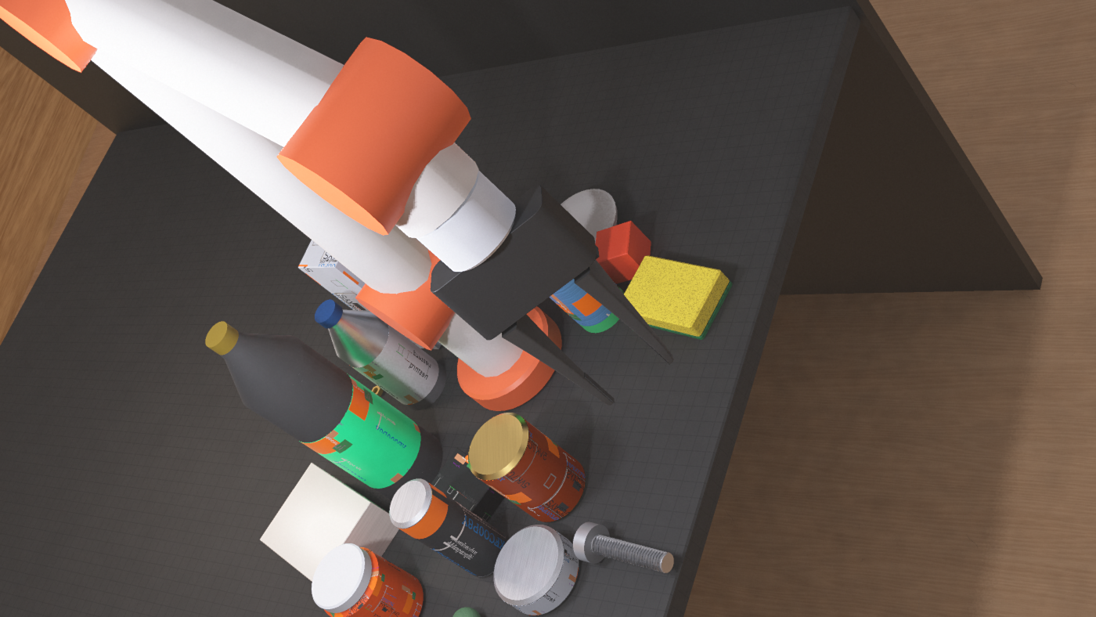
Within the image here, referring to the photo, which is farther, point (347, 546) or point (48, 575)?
point (48, 575)

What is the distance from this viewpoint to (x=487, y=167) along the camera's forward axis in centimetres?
177.1

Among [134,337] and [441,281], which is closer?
[441,281]

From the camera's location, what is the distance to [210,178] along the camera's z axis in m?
2.202

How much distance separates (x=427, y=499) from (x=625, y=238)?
36.8cm

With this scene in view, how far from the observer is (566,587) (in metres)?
1.312

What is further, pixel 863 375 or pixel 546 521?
pixel 863 375

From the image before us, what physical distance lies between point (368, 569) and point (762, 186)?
0.581 m

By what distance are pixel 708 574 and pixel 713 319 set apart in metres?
0.719

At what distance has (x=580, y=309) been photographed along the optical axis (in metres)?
1.455

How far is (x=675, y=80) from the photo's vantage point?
5.378 feet

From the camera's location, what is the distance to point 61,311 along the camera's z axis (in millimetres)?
2264

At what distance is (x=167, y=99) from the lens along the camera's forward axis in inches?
44.70

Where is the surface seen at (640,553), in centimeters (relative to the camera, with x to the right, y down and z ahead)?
(8.7, 22.9, 126.1)

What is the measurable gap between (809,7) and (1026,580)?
77.6 centimetres

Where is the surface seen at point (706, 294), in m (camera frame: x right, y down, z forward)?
(0.163, -0.015, 1.386)

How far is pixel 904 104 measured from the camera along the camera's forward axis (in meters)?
1.654

